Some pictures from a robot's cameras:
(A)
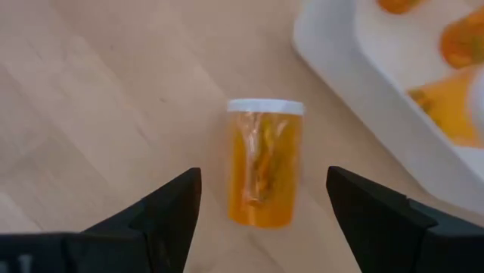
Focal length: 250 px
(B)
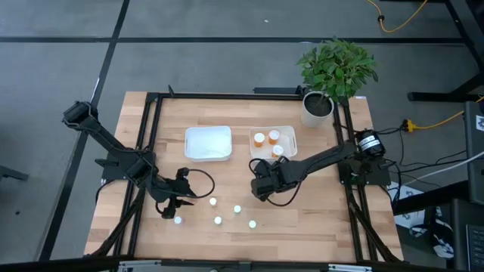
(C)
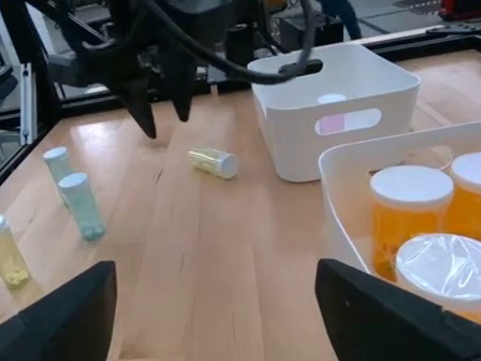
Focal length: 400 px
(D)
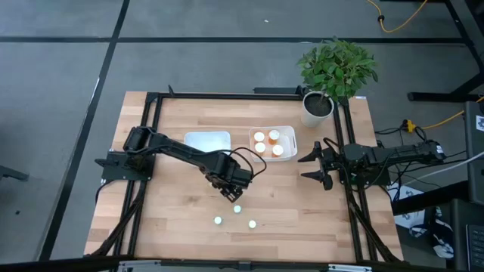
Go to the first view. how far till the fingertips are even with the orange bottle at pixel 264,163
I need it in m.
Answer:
0.018 m
